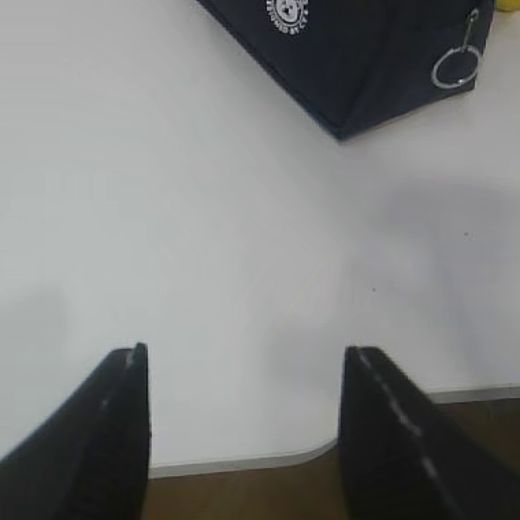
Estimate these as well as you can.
Operator: I need to line up with the round white emblem. How far sideways? I need it in inches.
Robot: 1.0 inches right
Operator: After going 29 inches forward, am I still short of the round white emblem?
Robot: No
Operator: Could you tell me the side and height adjustment to line the gripper up with the bag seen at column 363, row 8? I need it in inches.
Robot: 2.5 inches right / 1.9 inches up
